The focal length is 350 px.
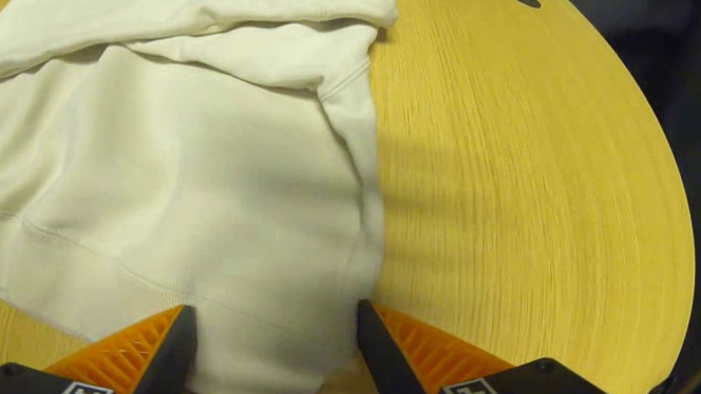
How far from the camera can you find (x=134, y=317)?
122mm

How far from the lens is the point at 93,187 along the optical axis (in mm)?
138

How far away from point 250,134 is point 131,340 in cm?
12.8

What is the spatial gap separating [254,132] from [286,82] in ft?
0.137

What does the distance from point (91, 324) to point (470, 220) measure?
7.91 inches

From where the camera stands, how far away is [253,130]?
6.83 inches

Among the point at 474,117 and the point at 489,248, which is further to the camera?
the point at 474,117

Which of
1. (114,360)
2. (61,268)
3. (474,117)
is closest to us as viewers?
(114,360)

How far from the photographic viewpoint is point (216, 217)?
149 millimetres

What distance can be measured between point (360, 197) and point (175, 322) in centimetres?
10.8

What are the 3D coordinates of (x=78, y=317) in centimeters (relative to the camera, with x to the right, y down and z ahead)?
(-12.5, 7.1, 11.5)

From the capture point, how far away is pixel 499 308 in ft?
0.513

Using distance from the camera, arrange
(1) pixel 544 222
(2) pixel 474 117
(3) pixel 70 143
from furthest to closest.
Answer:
(2) pixel 474 117
(1) pixel 544 222
(3) pixel 70 143

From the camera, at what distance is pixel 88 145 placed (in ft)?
0.467

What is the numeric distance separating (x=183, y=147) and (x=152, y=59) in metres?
0.092

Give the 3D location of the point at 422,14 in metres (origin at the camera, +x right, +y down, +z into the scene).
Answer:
(0.077, -0.186, 0.269)

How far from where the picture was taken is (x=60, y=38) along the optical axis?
0.176m

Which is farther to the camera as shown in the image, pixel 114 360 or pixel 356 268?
pixel 356 268

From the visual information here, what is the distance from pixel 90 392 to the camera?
0.055 metres

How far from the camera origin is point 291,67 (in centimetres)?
18.9

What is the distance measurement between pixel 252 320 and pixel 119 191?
0.099 m

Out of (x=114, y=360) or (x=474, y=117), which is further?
(x=474, y=117)

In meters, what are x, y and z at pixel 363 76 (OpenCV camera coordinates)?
(0.011, -0.083, 0.198)
